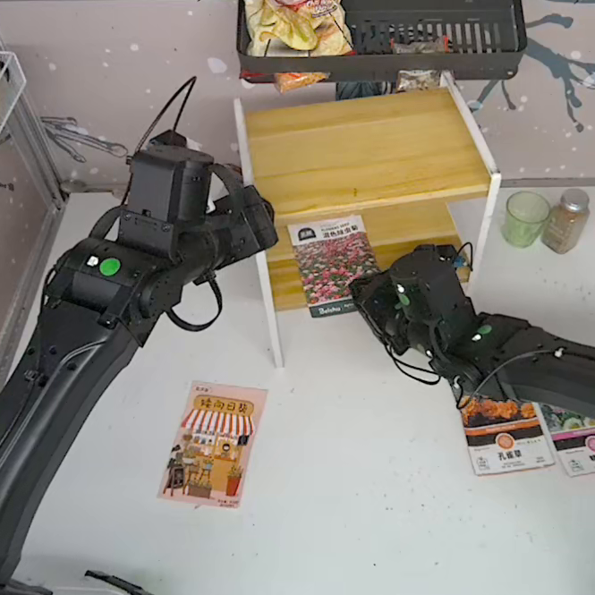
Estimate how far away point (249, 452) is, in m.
0.904
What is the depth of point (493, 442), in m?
0.914
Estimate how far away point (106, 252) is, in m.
0.506
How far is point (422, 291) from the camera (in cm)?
68.2
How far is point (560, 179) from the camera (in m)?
1.284
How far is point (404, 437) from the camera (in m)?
0.917
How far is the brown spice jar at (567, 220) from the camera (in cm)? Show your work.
Opposite edges: (552, 250), (582, 190)
True span ≈ 11.4 cm
Span in pixels = √((582 - 552)² + (250 - 190)²) = 67 px
Focal length ≈ 650 px
Depth = focal length · true span / span in pixels = 650 · 11.4 / 67 = 110.6 cm
